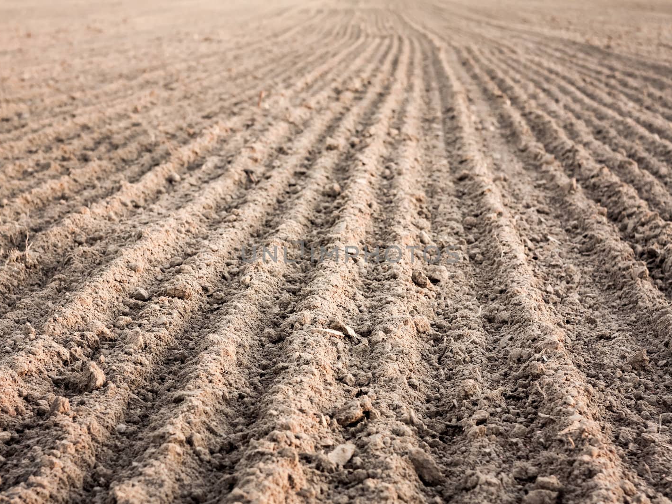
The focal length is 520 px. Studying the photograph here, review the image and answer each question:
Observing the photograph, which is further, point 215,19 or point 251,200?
point 215,19

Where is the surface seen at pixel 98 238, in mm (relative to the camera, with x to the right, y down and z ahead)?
(-1521, -85, 3391)

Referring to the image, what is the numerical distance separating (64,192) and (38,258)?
99 cm

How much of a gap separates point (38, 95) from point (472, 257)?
5607 mm

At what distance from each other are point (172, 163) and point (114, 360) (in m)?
2.41

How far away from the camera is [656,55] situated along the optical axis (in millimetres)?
8939

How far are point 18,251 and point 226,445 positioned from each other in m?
2.02

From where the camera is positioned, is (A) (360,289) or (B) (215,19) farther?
(B) (215,19)

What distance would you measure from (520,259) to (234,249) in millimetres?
1781

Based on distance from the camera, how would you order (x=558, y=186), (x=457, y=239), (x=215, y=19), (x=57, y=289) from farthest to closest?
(x=215, y=19) > (x=558, y=186) > (x=457, y=239) > (x=57, y=289)

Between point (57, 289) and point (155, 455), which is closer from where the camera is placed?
point (155, 455)

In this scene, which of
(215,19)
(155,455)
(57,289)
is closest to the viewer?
(155,455)

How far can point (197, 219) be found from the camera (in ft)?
11.8

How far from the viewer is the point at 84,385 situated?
226cm

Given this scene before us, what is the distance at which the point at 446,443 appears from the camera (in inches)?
82.5

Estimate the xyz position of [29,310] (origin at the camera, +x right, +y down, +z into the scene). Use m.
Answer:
(-1.59, 0.30, 2.76)

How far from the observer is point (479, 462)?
199cm

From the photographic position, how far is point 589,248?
345cm

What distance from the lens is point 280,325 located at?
2.68 meters

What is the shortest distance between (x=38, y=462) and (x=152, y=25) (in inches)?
494

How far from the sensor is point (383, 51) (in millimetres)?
10051

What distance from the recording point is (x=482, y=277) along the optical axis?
10.3 feet

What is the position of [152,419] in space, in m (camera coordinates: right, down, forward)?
(-0.73, 0.67, 2.11)
